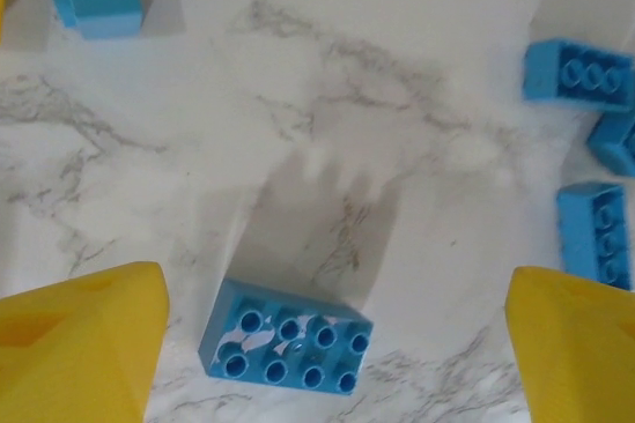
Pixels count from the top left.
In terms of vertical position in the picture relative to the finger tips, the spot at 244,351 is further down.
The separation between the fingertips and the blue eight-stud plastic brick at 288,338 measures 87 millimetres.
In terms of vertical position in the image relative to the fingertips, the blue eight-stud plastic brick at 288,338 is further down.
